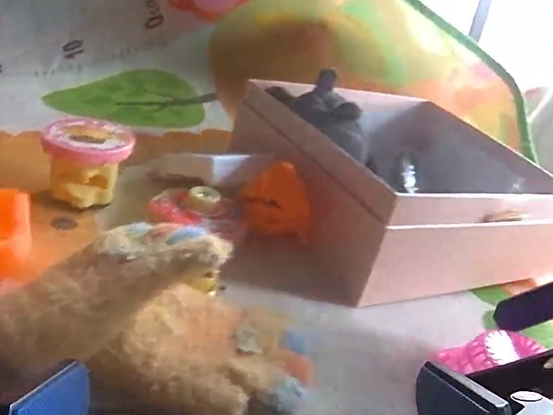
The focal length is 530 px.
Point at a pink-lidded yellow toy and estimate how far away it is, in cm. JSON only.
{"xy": [83, 168], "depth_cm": 27.8}
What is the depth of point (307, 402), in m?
0.206
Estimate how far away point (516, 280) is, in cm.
33.9
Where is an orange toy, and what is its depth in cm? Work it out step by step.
Position in the image: (277, 199)
Edges: (271, 163), (275, 236)
Apparent size = sqrt((275 - 271)**2 + (236 - 163)**2) = 73 px
True size ~ 4.1 cm
Distance = focal length * true size / apparent size = 530 * 4.1 / 73 = 29.8 cm
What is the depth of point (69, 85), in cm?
50.3
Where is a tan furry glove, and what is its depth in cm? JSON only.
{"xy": [166, 327], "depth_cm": 19.1}
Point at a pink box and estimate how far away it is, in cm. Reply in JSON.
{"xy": [425, 224], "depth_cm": 25.9}
